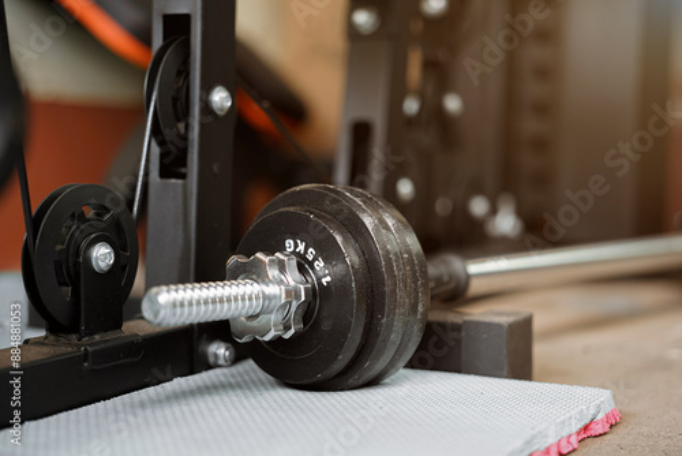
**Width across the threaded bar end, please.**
It's about 26 mm across.

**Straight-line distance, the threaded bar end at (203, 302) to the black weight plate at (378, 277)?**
They're about 152 mm apart.

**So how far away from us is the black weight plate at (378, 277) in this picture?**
Roughly 916 mm.

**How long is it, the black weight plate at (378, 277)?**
I'd put the black weight plate at (378, 277) at 144 mm.

